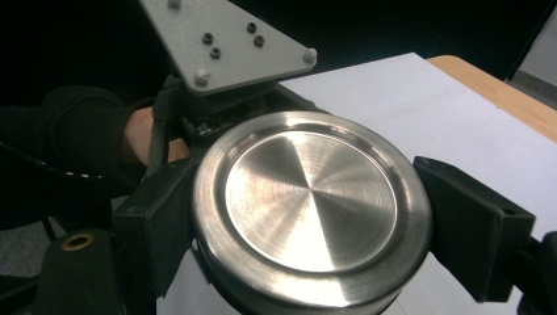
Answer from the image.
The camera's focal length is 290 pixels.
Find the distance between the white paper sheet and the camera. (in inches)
16.9 inches
